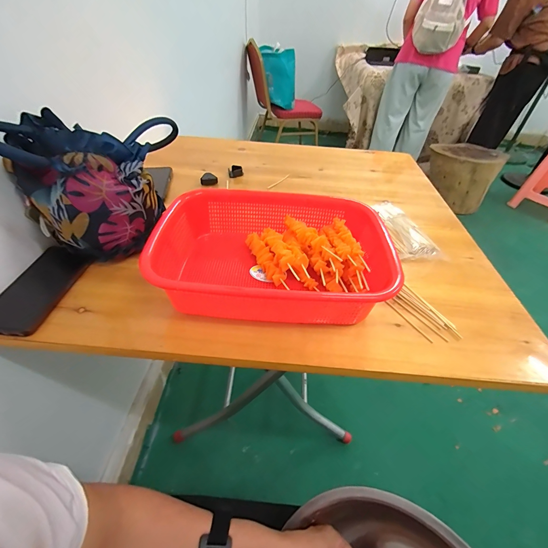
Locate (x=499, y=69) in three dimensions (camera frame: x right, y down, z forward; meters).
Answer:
(1.531, -1.388, 1.962)

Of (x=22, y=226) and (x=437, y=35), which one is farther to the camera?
(x=437, y=35)

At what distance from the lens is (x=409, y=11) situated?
1.78m

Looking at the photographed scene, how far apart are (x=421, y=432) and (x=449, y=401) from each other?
17.5 centimetres

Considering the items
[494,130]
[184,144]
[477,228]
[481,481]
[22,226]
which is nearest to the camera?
[22,226]

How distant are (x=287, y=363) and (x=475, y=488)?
0.97 metres

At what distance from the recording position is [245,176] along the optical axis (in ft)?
2.41

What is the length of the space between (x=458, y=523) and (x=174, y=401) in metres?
0.94

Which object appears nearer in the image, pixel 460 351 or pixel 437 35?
pixel 460 351

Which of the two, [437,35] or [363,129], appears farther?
[363,129]

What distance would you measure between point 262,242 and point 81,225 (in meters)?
0.26

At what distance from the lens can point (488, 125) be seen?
6.894 feet

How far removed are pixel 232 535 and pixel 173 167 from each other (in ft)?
2.36

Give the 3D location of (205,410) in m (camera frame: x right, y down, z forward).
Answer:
(-0.235, 0.469, 0.990)

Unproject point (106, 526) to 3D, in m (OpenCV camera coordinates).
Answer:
(-0.167, 0.253, 0.289)

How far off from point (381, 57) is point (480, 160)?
3.823 ft

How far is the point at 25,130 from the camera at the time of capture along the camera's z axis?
379 mm

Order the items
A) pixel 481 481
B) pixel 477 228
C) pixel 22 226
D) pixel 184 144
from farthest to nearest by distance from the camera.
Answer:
1. pixel 477 228
2. pixel 481 481
3. pixel 184 144
4. pixel 22 226

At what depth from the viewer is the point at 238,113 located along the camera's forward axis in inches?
84.89

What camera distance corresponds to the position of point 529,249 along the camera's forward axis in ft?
5.57

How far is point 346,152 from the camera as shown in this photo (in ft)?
2.94

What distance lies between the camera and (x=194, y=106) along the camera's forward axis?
188.8cm

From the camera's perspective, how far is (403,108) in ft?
6.50
